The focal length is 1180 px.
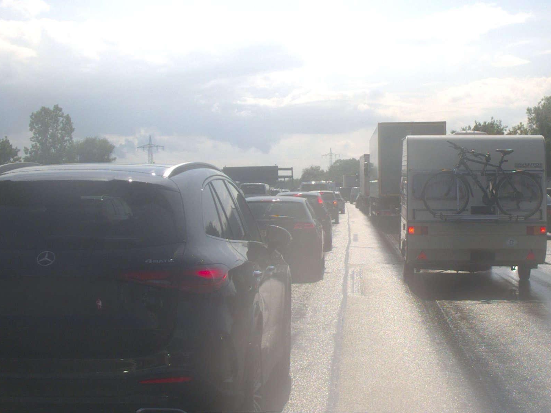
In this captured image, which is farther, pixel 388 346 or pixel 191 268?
pixel 388 346

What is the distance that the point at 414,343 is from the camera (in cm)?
1156

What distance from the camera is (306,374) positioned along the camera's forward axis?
9636 mm

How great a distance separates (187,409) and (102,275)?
0.72m

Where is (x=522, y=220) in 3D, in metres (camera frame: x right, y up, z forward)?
(3.65, -0.20, 17.43)

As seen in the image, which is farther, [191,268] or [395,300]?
[395,300]

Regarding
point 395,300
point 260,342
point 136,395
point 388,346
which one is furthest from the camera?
point 395,300

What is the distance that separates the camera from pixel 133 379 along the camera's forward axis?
535 centimetres

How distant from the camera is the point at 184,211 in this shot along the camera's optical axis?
5789 mm

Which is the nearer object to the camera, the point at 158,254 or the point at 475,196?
the point at 158,254

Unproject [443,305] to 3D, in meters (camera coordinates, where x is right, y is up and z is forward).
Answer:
(2.56, -1.50, 17.99)

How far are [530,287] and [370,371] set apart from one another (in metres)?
8.39

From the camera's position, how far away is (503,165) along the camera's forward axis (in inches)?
700

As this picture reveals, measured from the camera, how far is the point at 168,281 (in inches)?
215

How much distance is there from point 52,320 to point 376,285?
13412mm

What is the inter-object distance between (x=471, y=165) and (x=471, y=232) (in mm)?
1006

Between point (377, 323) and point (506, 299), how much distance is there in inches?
204

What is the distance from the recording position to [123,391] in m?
5.22

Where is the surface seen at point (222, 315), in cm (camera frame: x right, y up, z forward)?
(-25, -51, 551)

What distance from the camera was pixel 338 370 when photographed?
970 cm

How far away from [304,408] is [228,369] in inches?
108

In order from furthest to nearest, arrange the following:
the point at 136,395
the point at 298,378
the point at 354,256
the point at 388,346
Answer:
the point at 354,256 → the point at 388,346 → the point at 298,378 → the point at 136,395

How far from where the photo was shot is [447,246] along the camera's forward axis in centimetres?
1785
